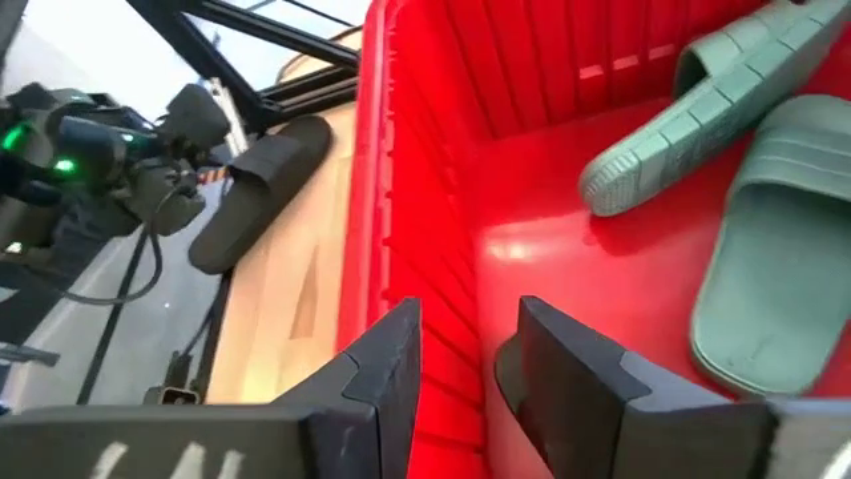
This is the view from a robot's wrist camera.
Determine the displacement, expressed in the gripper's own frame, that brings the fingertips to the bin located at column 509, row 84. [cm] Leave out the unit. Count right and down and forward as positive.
6.5, -5.1, 35.9
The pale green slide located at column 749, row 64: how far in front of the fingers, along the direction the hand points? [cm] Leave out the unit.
25.3
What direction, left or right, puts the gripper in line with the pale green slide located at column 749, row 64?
right
